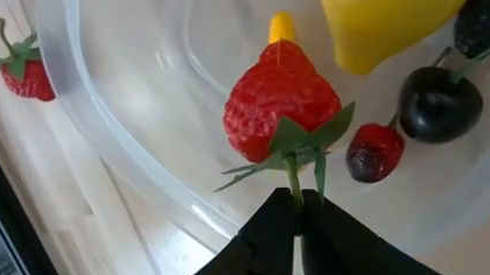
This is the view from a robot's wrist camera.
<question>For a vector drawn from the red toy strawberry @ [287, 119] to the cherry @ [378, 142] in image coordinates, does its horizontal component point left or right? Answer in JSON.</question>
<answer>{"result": "right"}</answer>
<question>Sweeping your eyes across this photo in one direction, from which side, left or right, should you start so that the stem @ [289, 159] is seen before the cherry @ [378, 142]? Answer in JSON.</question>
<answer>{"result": "left"}</answer>
